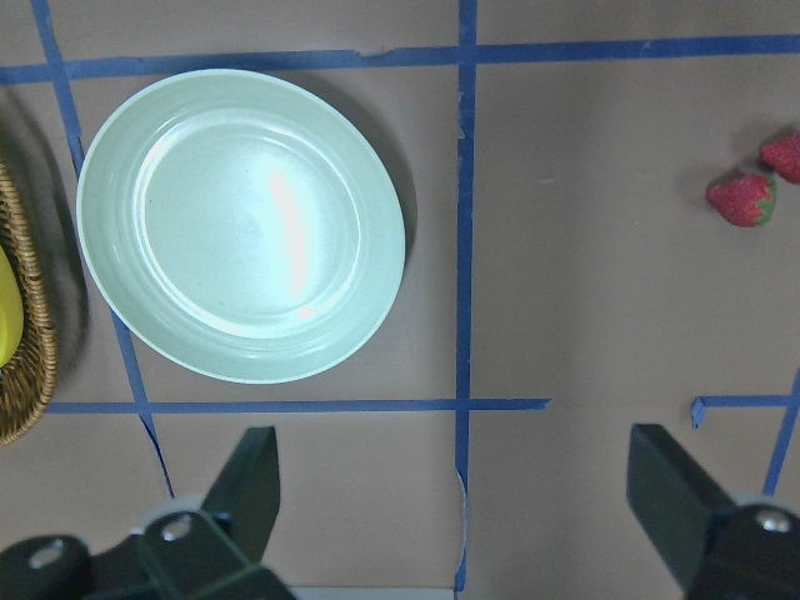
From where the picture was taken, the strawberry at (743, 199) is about 33.2 cm away.
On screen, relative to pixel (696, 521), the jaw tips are higher.
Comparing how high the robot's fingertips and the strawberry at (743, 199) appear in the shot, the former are lower.
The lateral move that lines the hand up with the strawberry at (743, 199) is 17.4 cm right.
